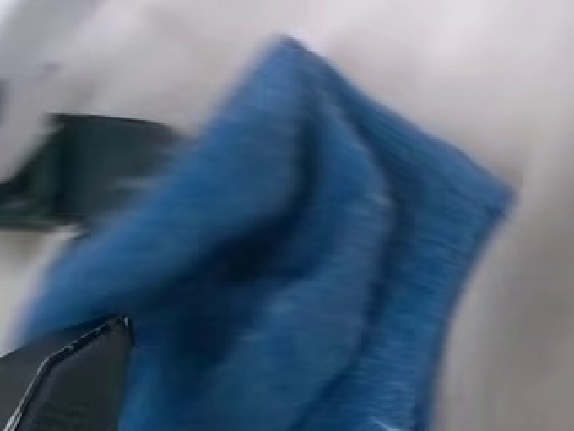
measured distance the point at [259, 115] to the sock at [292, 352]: 41 millimeters.
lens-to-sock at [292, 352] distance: 111 millimeters.
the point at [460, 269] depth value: 125 millimeters.
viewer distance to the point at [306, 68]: 119 millimeters.
